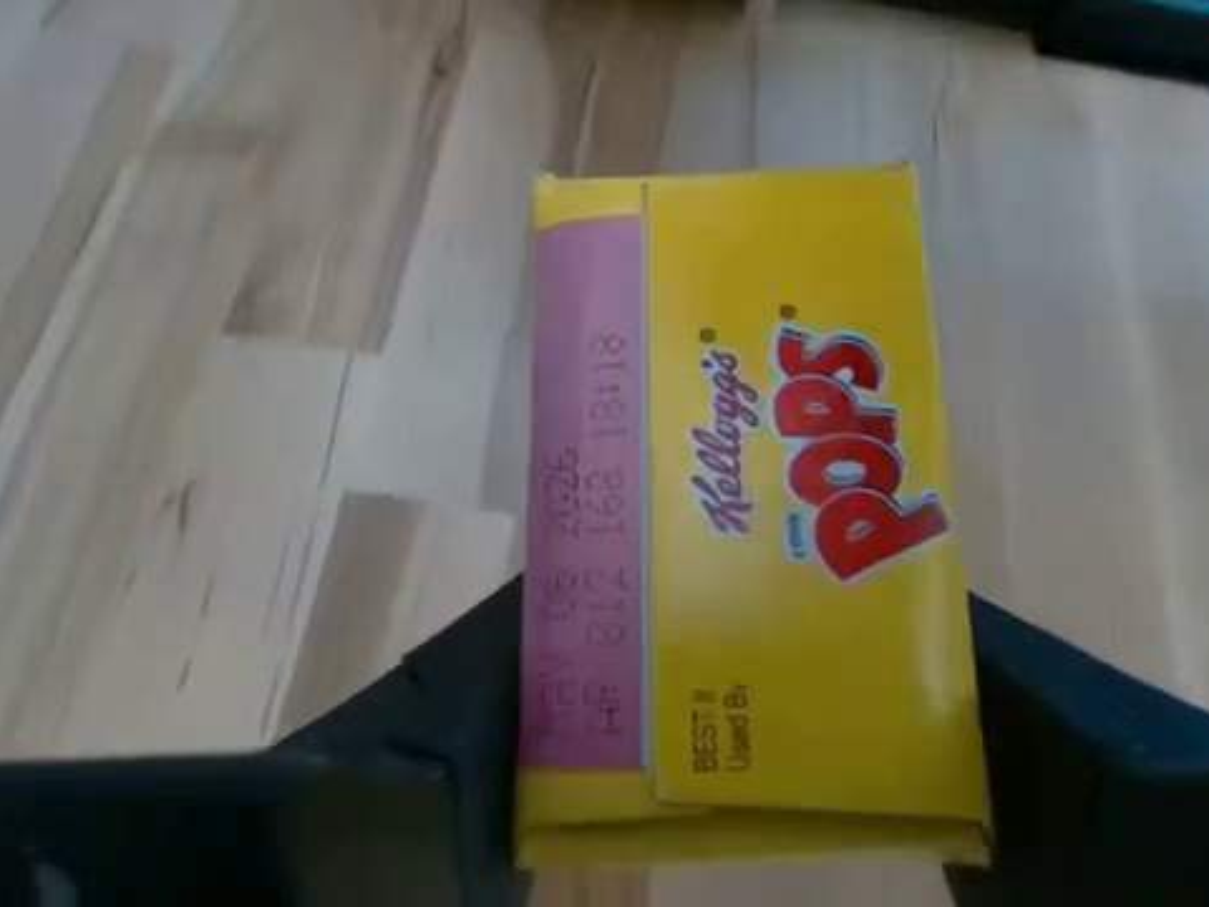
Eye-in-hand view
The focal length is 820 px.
Check whether the width of the yellow cereal box is under 0.023 m. Answer: No.
